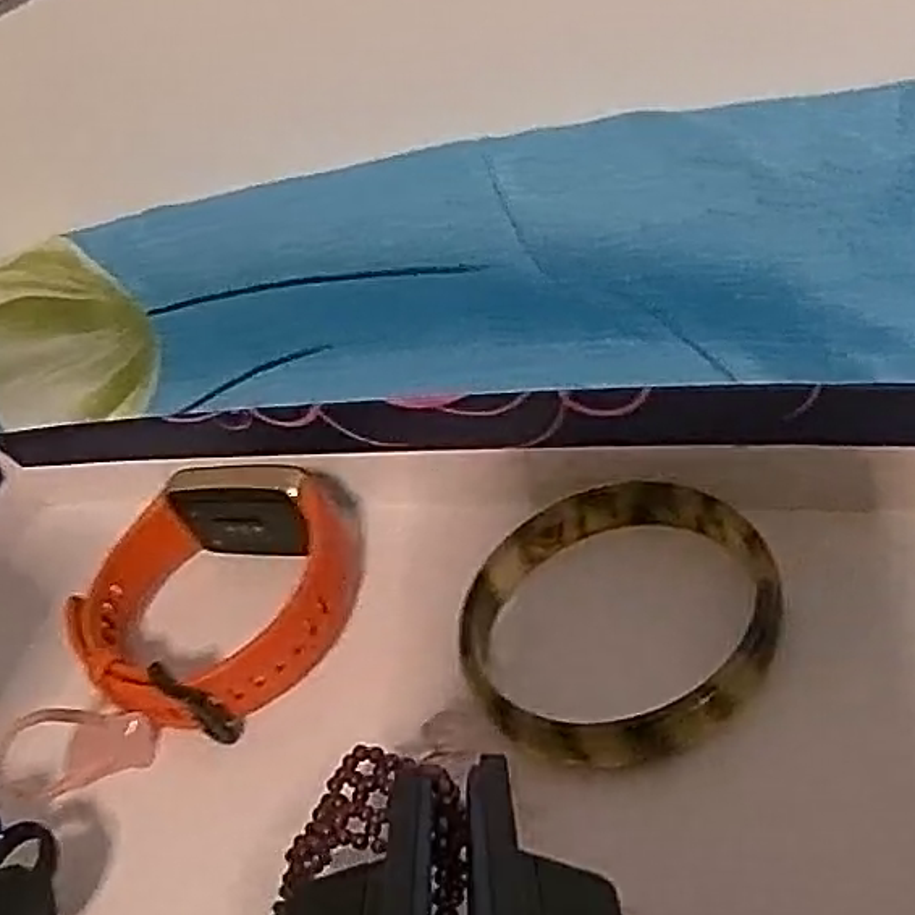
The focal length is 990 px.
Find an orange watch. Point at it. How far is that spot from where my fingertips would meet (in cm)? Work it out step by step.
Where the fingertips would meet: at (447, 824), depth: about 12.9 cm
Orange watch: at (249, 508), depth: about 22.4 cm
Ahead = object depth - fingertip depth = 22.4 - 12.9 = 9.5 cm
Right of the fingertips: about -4.4 cm
Down from the fingertips: about -4.6 cm
Total distance = sqrt(ahead^2 + right^2 + down^2) = sqrt(9.5^2 + (-4.4)^2 + (-4.6)^2) = 11.4 cm
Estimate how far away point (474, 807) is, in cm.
11.1
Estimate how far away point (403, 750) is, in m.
0.183
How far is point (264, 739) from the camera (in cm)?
20.0
